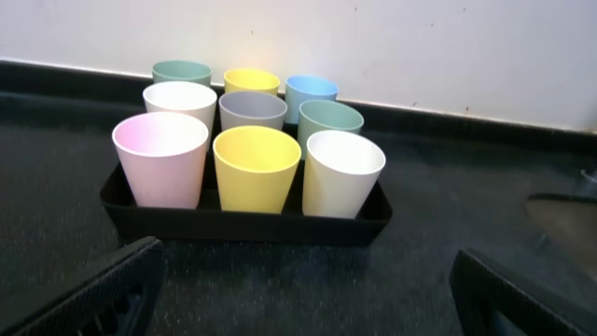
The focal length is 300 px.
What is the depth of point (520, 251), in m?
0.332
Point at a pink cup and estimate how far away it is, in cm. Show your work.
Location: (160, 138)
Opposite edges: (156, 207), (161, 112)
Size in the image = √((161 − 156)² + (207 − 112)²) = 95 px
True size ≈ 8.7 cm
Depth = focal length × true size ÷ size in the image = 300 × 8.7 ÷ 95 = 27.5 cm
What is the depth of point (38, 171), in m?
0.319
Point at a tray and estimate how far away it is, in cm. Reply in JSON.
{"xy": [208, 223], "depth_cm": 26.4}
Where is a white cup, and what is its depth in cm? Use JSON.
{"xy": [339, 194], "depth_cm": 26.5}
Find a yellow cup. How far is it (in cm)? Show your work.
Location: (256, 150)
Opposite edges: (253, 210), (258, 126)
Size in the image = √((258 − 253)² + (210 − 126)²) = 84 px
True size ≈ 7.9 cm
Depth = focal length × true size ÷ size in the image = 300 × 7.9 ÷ 84 = 28.2 cm
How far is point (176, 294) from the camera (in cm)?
23.1
